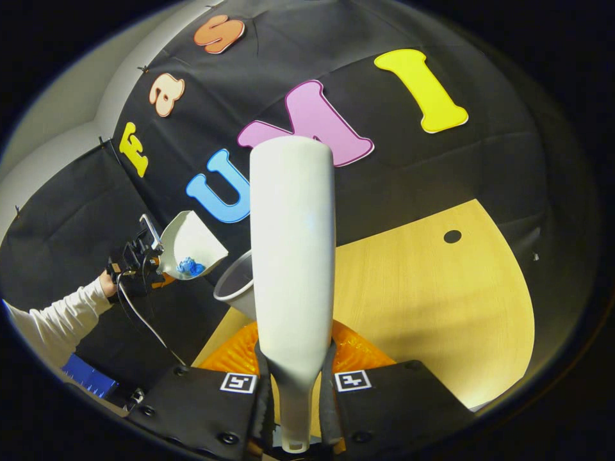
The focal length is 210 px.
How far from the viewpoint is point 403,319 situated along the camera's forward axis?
37.0 cm

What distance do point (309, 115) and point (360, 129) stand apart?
136mm

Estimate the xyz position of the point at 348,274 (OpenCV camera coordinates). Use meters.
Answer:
(0.123, 0.141, 0.597)

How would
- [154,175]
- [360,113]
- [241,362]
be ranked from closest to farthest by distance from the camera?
[241,362] < [360,113] < [154,175]

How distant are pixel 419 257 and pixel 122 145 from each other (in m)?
1.281

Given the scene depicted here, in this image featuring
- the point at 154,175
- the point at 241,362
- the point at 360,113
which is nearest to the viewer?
the point at 241,362

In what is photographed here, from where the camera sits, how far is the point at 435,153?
0.461 meters

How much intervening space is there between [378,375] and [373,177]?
1.850 feet

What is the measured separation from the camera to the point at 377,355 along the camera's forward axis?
8.2 centimetres

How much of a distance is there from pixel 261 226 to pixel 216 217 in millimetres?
762

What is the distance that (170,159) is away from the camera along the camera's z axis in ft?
2.112

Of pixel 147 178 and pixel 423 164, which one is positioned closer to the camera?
pixel 423 164

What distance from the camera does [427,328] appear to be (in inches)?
12.45

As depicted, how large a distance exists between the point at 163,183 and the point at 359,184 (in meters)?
0.755

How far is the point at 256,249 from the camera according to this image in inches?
3.42

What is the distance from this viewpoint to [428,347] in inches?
11.06

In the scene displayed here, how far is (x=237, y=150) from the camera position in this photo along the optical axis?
1.928 feet

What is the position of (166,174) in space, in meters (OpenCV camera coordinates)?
(-0.554, -0.276, 0.686)

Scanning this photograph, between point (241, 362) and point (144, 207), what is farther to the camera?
point (144, 207)

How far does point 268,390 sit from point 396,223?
645mm

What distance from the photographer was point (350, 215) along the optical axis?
63.9cm

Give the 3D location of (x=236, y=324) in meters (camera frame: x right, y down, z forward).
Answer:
(-0.259, 0.391, 0.678)
